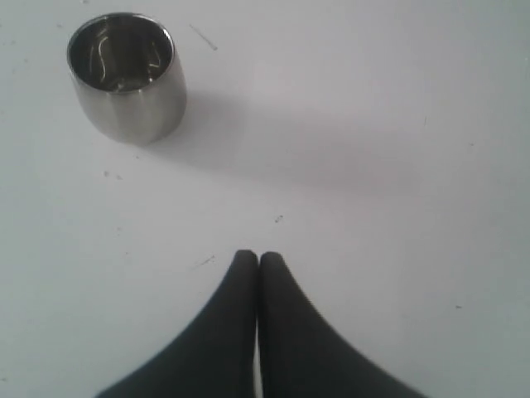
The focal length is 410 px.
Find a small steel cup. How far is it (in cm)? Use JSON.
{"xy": [124, 62], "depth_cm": 30.9}
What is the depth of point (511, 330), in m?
0.288
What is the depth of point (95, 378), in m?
0.255
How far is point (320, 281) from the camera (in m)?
0.291
